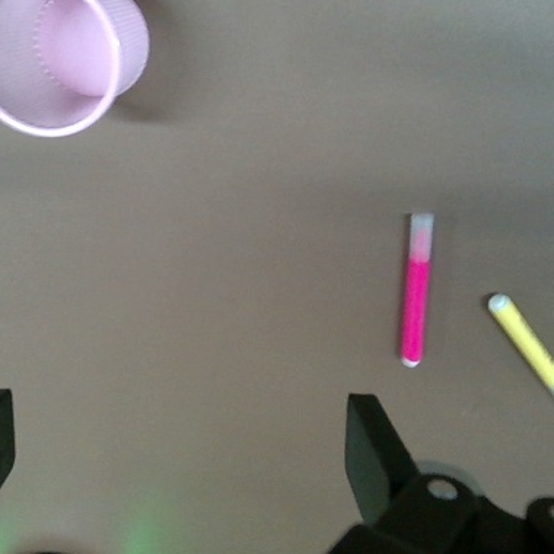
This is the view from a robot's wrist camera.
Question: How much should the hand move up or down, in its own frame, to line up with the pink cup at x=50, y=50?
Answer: In the gripper frame, the vertical correction needed to align with the pink cup at x=50, y=50 is 15.6 cm up.

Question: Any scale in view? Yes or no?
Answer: no

